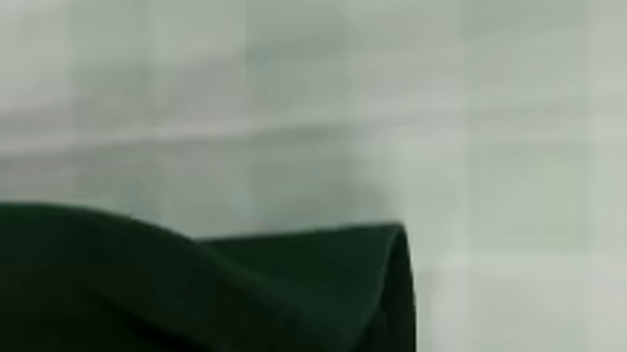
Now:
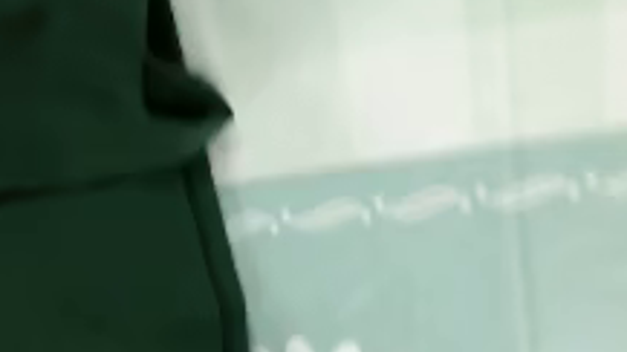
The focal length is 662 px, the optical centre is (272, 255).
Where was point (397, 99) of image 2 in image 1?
out of view
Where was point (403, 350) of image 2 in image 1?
out of view
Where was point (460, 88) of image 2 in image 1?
out of view
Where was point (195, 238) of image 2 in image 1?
out of view
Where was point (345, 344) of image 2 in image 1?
out of view
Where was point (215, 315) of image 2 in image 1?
out of view
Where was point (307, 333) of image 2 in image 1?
out of view
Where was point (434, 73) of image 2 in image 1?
out of view
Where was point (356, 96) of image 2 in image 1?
out of view
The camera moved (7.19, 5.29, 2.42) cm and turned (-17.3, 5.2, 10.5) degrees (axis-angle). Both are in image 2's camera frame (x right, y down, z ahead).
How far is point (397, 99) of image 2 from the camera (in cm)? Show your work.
Match in image 1: out of view, so can't triangulate
Depth ~ 24.4 cm
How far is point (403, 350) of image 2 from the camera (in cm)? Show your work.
Match in image 1: out of view, so can't triangulate
Depth ~ 28.9 cm
